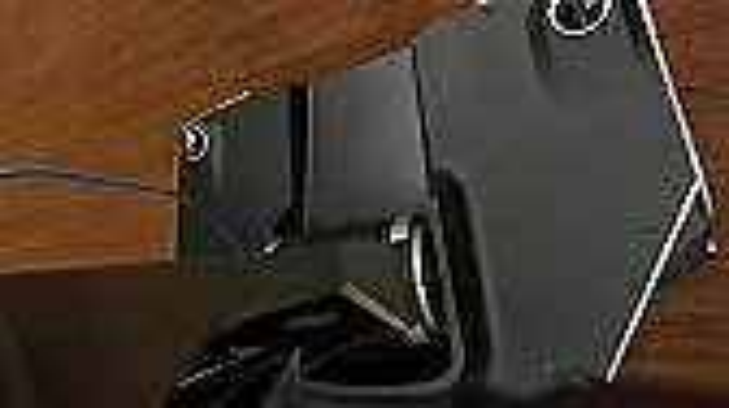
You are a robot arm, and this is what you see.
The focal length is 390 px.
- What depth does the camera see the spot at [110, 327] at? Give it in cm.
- 13.8 centimeters.
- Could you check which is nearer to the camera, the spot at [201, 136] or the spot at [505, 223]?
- The spot at [505, 223].
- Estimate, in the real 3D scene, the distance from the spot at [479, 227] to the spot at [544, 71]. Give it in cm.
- 17.8 centimeters.
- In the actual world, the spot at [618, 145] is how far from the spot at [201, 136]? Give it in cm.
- 54.5 centimeters.
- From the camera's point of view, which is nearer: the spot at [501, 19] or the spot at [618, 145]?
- The spot at [618, 145].
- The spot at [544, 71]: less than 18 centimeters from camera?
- No.
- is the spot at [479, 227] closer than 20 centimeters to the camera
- No.
